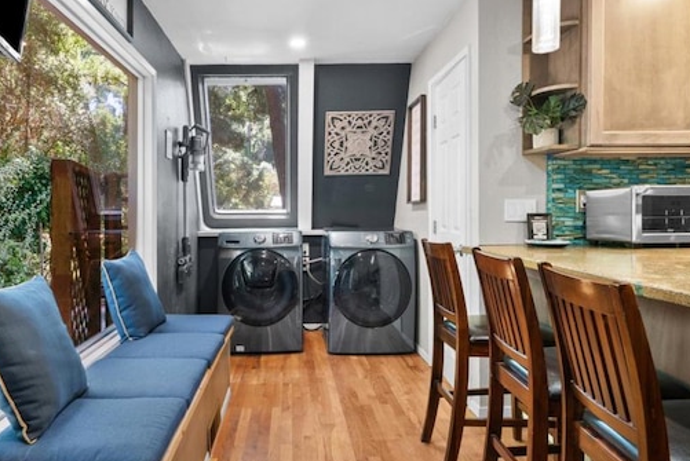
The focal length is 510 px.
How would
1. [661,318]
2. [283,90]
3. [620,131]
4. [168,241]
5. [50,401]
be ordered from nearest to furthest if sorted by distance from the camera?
[50,401] < [661,318] < [620,131] < [168,241] < [283,90]

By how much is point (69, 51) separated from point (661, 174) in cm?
313

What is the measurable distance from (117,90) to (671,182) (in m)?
3.16

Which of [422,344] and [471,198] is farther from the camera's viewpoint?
[422,344]

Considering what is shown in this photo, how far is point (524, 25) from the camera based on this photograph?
2879mm

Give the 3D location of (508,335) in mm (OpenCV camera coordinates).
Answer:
(546, 350, 1739)

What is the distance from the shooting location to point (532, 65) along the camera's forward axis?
290 centimetres

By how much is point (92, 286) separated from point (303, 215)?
7.46 ft

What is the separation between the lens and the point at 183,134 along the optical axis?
391 cm

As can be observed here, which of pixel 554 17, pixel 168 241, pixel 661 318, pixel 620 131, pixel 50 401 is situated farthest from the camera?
pixel 168 241

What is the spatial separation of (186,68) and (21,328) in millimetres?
3279

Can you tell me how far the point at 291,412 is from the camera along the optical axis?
292 cm

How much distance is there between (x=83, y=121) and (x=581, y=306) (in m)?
2.28

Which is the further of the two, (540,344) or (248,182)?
(248,182)

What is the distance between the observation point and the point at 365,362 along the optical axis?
395cm

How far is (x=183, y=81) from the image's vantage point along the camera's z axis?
4.14 metres

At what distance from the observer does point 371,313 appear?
415 centimetres

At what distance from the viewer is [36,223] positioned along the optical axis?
1.94m

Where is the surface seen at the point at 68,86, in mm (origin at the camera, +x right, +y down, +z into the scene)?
(-1234, -644, 2240)

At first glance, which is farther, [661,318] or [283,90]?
[283,90]

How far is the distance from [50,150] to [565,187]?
8.47ft

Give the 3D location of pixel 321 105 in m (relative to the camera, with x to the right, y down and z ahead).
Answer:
(-0.21, -1.08, 4.43)

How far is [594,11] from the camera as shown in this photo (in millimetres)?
2613
